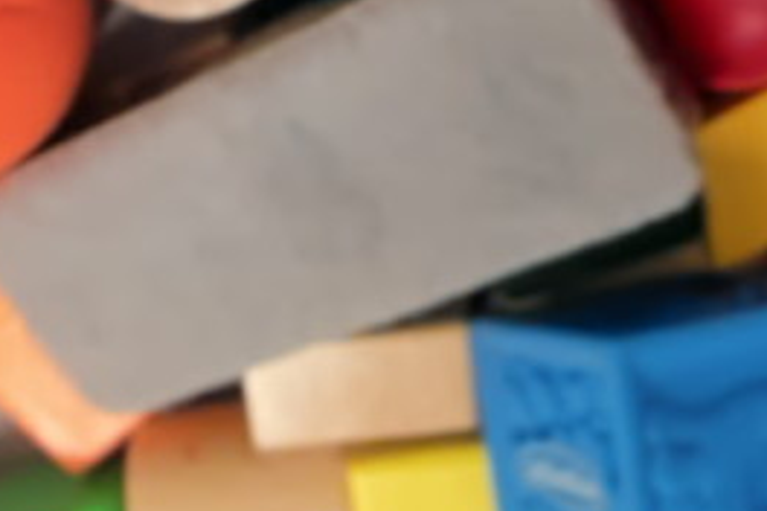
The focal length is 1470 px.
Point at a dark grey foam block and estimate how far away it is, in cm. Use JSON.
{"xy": [466, 123], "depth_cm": 23.1}
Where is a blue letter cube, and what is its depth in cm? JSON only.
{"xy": [692, 434], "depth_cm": 24.4}
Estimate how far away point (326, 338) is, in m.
0.258
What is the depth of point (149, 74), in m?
0.297
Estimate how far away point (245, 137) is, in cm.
24.2
